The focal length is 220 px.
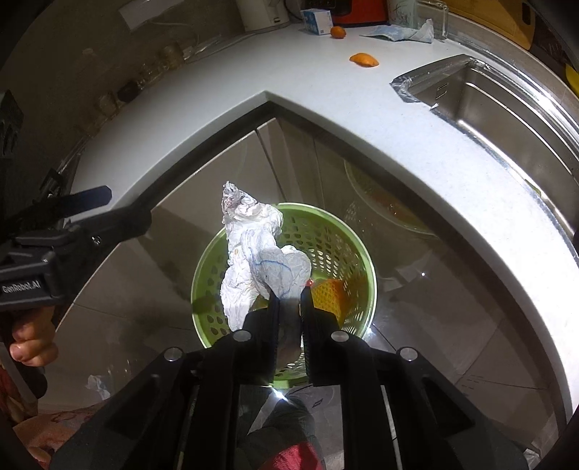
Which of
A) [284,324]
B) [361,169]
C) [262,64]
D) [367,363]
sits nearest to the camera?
[367,363]

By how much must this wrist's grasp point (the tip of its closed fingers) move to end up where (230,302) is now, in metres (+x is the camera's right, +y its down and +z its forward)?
(-0.037, 0.003, 0.002)

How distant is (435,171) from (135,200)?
12.83 inches

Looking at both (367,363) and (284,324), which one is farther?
(284,324)

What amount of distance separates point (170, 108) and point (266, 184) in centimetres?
23.0

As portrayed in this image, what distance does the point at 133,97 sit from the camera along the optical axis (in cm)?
45.7

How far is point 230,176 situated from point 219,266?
0.150m

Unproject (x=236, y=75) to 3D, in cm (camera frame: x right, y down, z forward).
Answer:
(-8.8, -27.0, 29.0)

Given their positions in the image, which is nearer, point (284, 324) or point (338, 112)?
point (284, 324)

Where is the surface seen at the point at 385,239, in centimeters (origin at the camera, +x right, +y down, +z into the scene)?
(13.1, 0.1, 28.3)

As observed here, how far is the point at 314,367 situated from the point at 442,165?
6.72 inches

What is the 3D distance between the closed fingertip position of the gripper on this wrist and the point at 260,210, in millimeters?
57

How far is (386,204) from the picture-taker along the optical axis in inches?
8.88

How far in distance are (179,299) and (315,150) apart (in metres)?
0.405

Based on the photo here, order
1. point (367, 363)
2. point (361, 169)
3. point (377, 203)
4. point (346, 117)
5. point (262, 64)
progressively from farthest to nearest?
point (262, 64), point (377, 203), point (361, 169), point (346, 117), point (367, 363)

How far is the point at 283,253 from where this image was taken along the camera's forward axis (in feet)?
0.387

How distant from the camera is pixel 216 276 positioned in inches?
14.18

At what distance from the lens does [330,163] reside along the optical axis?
0.269m

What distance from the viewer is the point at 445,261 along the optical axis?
0.184 metres

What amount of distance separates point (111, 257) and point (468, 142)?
473 mm

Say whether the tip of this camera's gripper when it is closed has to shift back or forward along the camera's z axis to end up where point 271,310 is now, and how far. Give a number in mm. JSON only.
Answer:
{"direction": "back", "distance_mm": 31}

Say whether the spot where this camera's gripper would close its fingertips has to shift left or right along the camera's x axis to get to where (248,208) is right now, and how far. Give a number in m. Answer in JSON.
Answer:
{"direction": "left", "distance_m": 0.027}

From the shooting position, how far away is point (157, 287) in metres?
0.369

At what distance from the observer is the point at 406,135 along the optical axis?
0.161 m

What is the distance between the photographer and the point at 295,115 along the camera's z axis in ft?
0.824

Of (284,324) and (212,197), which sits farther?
(212,197)

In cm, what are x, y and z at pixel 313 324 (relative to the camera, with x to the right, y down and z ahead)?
(1.0, 3.5, 8.6)
